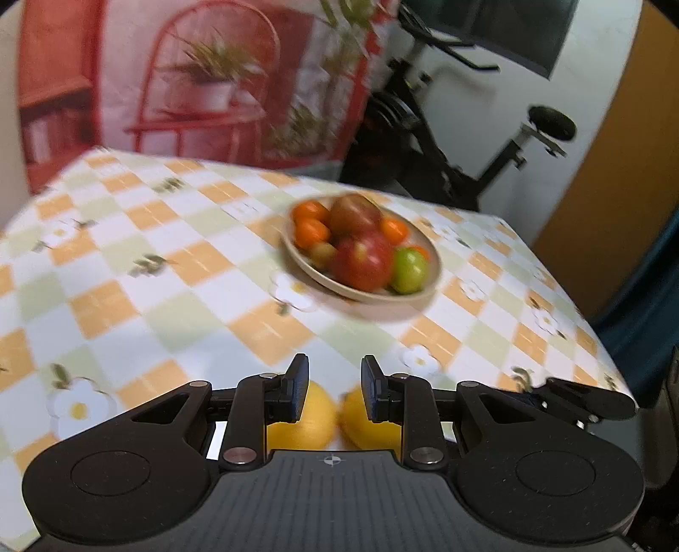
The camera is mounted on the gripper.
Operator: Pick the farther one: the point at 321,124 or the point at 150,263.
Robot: the point at 321,124
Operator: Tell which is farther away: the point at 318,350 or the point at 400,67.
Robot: the point at 400,67
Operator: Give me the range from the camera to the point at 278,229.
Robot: 14.9 inches
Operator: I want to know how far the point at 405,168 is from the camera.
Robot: 52.4 inches
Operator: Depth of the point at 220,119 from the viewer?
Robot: 31.2 inches
